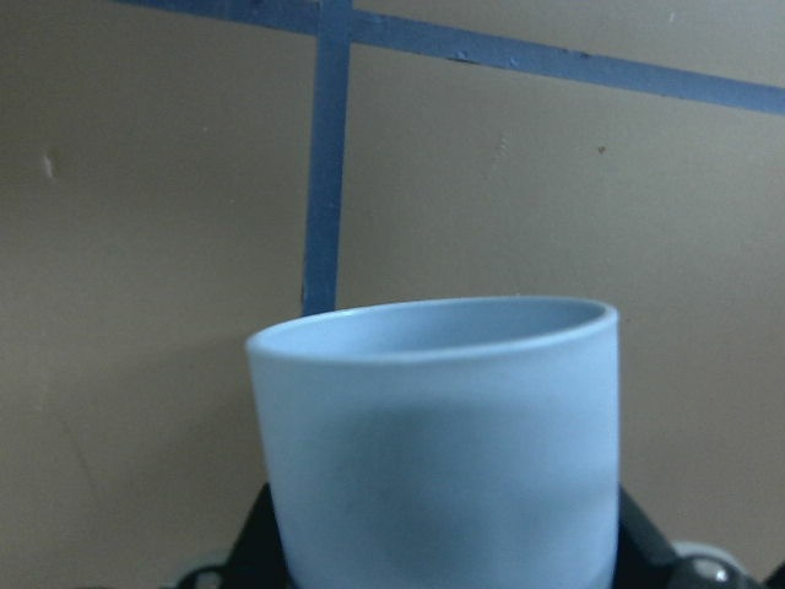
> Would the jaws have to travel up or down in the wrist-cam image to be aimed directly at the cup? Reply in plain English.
Head up to aim at the cup.
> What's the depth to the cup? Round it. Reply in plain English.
That's 4 in.
